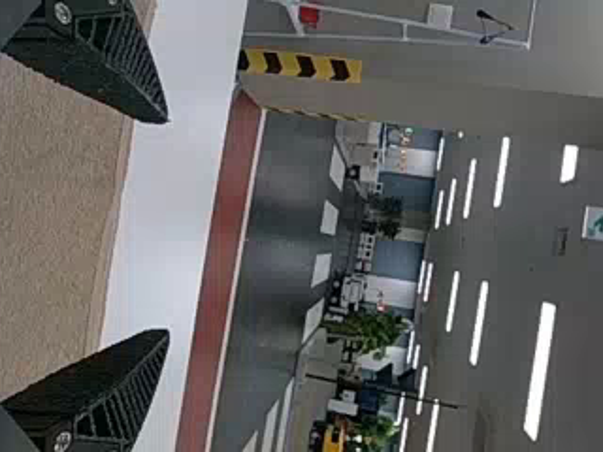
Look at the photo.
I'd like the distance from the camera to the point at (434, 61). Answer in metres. 2.08
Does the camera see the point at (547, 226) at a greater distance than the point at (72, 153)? Yes
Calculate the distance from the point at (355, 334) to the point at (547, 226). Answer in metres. 5.40
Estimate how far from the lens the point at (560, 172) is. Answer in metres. 3.94
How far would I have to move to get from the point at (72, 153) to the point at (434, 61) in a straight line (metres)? 2.11
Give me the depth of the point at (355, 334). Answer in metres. 8.74
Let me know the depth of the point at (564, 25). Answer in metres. 1.95
